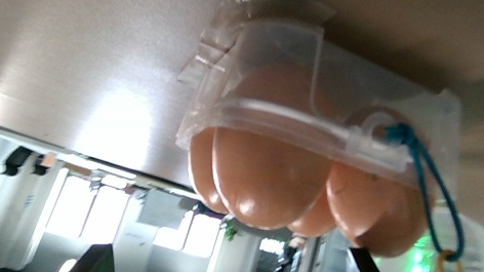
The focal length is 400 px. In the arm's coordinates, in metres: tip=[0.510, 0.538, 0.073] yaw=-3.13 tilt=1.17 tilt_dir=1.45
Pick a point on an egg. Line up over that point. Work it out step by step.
Egg: at (200, 154)
Spot straight below the gripper: (284, 85)
Gap right in the image ~ -0.026 m
Gap up in the image ~ 0.006 m (measured in the arm's xy plane; from this camera angle, the point appears below the landing spot)
Image right, in the arm's axes = (cos(yaw), sin(yaw)) = (cos(-3.13), sin(-3.13)) = (-1.000, -0.012)
Image up, in the arm's axes = (-sin(yaw), cos(yaw)) = (0.012, -1.000)
Move = gap right * image right + gap up * image up = -0.026 * (-1.000, -0.012) + 0.006 * (0.012, -1.000) = (0.026, -0.006) m
Target = tip + move = (0.510, 0.538) + (0.026, -0.006) = (0.536, 0.532) m
Distance to move = sqrt(0.026**2 + (-0.006)**2) = 0.027 m
Lined up already (within 0.02 m)? 0.027 >= 0.02, so no
